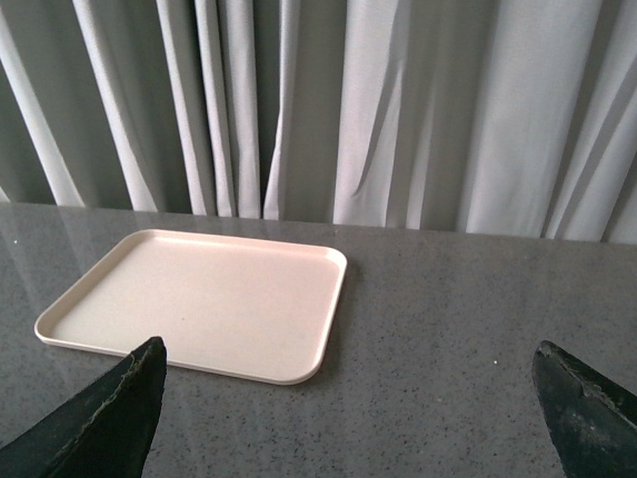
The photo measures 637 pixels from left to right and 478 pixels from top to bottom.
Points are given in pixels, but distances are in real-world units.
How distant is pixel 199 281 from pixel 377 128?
283mm

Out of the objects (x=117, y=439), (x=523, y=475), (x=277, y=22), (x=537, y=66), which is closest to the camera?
(x=117, y=439)

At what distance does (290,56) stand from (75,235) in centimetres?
40.3

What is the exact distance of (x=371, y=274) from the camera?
543mm

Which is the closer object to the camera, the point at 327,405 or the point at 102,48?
the point at 327,405

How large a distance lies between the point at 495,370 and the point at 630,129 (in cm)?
31.8

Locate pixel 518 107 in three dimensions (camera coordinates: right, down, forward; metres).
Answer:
(0.228, -0.150, 0.509)

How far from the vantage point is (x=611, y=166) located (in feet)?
1.72

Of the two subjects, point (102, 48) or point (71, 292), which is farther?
point (102, 48)

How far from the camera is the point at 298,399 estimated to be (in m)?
0.38

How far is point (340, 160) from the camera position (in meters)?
0.59

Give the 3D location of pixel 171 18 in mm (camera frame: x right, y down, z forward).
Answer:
(-172, -259, 523)

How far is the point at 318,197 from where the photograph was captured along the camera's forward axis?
65.6cm

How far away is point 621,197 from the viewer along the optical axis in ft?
1.84

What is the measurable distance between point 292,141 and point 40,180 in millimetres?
450

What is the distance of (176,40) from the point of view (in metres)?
0.54

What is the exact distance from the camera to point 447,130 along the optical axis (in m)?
0.56

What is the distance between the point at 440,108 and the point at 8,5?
551 mm

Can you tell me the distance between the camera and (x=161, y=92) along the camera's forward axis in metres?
0.61

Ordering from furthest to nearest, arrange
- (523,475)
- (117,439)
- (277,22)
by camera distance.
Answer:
1. (277,22)
2. (523,475)
3. (117,439)

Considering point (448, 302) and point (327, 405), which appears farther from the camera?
point (448, 302)

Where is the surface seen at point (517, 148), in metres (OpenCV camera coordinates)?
(0.239, -0.109, 0.536)

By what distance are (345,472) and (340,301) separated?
20.4cm
